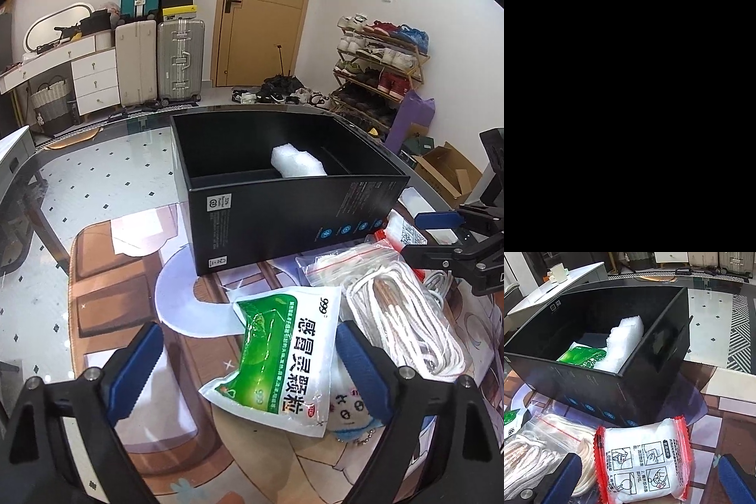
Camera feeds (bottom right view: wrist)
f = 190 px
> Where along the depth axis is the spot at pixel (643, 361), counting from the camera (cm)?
11.1
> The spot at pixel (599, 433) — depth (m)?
0.126
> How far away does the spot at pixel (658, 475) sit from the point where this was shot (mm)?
98
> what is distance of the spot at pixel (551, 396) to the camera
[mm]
199
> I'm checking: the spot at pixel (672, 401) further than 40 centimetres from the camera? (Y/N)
N
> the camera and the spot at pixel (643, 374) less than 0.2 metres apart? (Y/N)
Y
